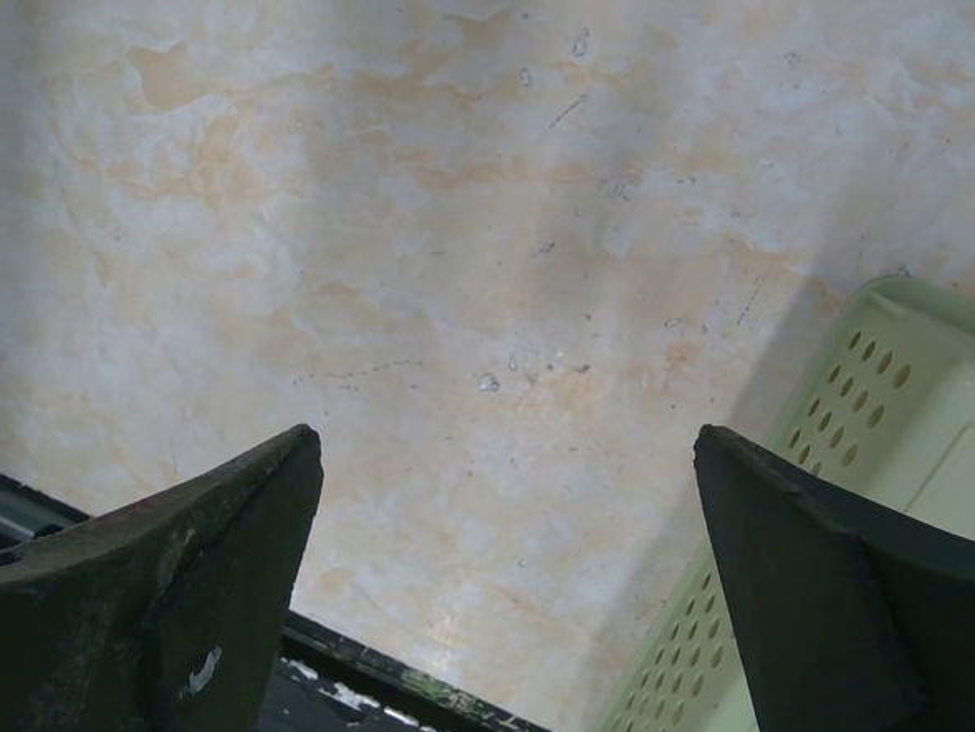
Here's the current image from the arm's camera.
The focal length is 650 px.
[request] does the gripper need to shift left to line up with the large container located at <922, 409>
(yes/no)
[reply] no
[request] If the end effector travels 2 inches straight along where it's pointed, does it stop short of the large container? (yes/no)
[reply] no
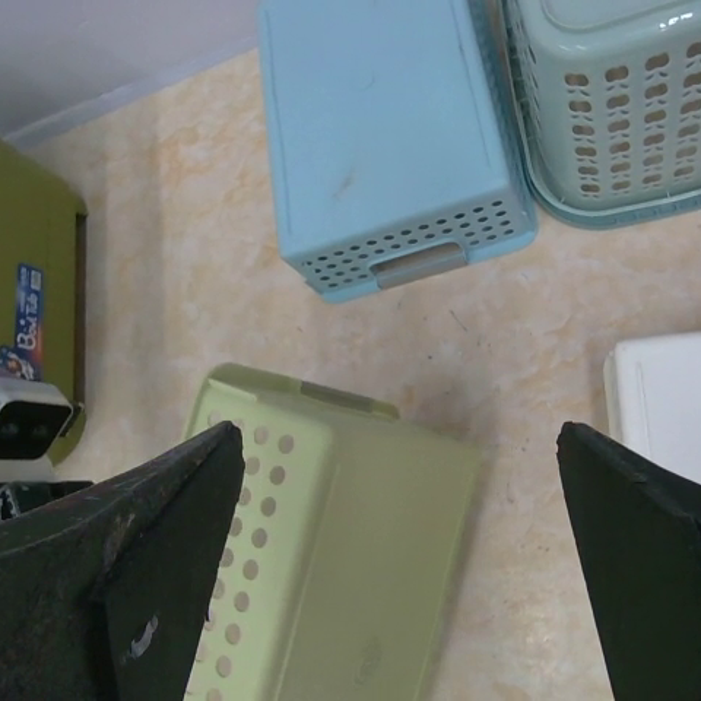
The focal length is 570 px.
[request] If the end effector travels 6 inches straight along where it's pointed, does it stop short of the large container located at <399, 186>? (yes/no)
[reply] yes
